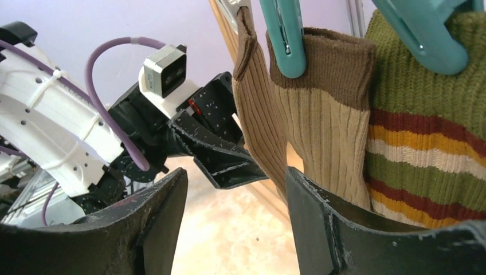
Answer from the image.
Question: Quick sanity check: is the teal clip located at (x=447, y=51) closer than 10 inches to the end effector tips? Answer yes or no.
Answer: Yes.

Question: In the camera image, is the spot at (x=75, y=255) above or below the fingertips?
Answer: The spot at (x=75, y=255) appears below the fingertips in the camera image.

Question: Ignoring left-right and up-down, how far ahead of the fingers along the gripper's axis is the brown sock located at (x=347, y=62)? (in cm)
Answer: Roughly 1.6 centimetres ahead of the tips.

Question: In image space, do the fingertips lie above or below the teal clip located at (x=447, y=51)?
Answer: The fingertips appear below the teal clip located at (x=447, y=51) in the picture.

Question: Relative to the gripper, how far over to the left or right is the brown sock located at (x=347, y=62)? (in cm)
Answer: My estimate is 5.0 centimetres to the right.

